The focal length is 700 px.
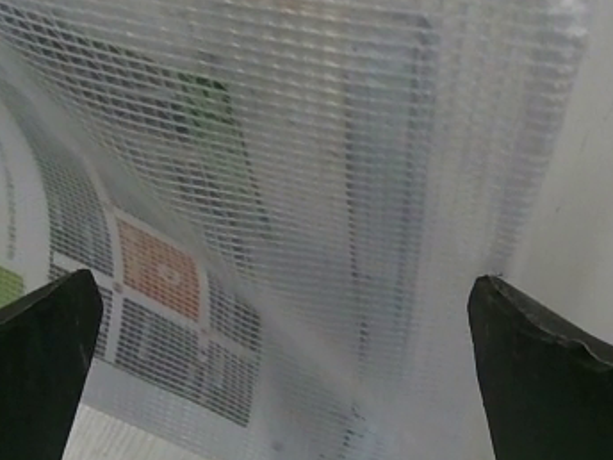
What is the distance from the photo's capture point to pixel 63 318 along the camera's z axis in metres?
0.130

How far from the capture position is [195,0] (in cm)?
11.3

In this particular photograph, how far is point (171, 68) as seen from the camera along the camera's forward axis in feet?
0.416

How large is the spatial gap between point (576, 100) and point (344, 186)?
0.206 meters

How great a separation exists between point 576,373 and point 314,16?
0.212 ft

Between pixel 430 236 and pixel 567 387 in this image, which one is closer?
pixel 567 387

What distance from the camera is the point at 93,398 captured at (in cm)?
28.2

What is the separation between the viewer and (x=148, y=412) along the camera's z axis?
0.917 ft

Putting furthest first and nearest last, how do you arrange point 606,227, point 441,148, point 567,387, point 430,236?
point 606,227
point 430,236
point 441,148
point 567,387

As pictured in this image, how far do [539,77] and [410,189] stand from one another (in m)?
0.037

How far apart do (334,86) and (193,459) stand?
0.205 meters

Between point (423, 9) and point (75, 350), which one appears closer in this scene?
point (423, 9)

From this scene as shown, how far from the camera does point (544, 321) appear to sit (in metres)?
0.114

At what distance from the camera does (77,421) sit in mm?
284

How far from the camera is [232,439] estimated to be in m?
0.278

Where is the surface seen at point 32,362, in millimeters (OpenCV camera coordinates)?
(-45, 22, 116)

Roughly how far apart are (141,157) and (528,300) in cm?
8.6

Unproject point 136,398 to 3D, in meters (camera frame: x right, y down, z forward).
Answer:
(-0.067, 0.067, 0.278)

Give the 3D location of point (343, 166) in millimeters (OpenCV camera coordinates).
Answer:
(7, -12, 134)

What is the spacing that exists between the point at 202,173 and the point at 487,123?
6.3cm

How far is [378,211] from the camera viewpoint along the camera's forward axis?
143 mm

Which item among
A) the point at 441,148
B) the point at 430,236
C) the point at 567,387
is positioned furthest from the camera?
the point at 430,236
